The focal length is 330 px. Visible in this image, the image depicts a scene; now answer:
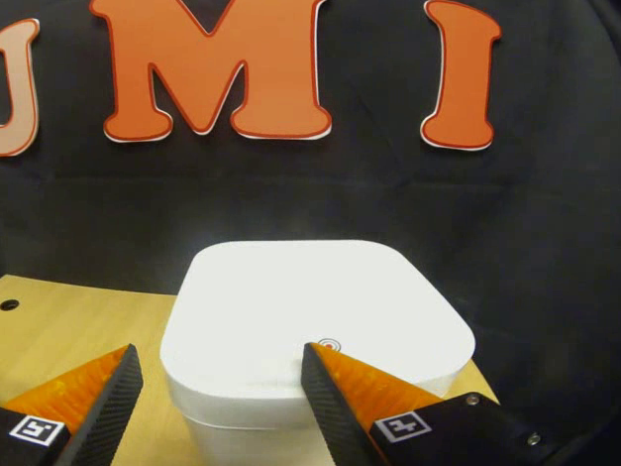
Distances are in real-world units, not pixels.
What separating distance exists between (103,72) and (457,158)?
578 millimetres

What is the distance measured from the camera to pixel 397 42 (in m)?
0.373

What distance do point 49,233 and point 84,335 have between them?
0.259 m

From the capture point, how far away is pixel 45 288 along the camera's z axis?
558 millimetres

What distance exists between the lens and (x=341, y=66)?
1.263ft

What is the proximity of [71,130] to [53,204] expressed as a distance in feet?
0.615

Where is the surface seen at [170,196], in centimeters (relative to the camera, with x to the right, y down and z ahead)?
(-22.3, -6.6, 47.2)

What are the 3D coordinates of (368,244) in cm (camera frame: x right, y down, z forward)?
(6.2, 1.4, 32.7)

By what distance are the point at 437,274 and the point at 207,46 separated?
63.3 centimetres

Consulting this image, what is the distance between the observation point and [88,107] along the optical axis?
355 mm

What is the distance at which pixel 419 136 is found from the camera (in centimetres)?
46.0

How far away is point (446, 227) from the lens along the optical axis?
576 mm

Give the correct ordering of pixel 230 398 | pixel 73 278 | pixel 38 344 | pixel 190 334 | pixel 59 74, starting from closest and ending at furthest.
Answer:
pixel 230 398, pixel 190 334, pixel 59 74, pixel 38 344, pixel 73 278

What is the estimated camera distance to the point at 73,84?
0.326 m

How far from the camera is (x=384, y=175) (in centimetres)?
49.4

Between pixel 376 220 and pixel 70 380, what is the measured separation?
512 mm

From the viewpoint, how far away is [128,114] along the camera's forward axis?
371 mm

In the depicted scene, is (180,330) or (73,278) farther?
(73,278)

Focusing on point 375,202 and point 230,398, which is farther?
point 375,202

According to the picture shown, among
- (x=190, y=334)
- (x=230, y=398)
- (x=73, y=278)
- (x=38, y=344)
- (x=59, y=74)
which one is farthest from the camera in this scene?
(x=73, y=278)

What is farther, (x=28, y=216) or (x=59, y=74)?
(x=28, y=216)

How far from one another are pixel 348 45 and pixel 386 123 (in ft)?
0.459

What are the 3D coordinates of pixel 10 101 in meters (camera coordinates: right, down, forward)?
(-0.486, -0.258, 0.308)
